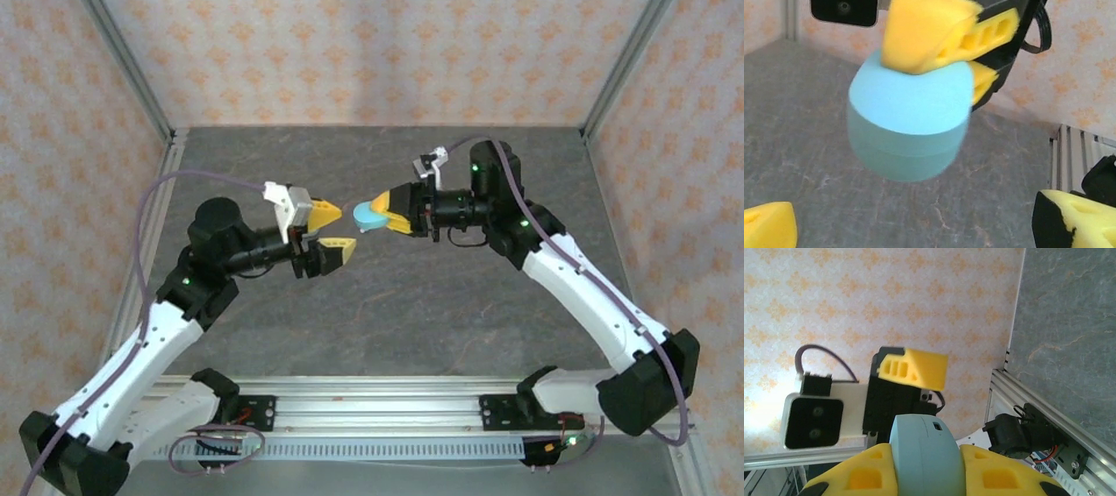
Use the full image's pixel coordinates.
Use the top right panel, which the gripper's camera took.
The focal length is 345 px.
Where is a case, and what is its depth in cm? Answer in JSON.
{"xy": [908, 121], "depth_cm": 10.0}
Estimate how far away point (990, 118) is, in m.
0.751
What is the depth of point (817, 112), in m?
0.668
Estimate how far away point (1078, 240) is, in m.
0.067
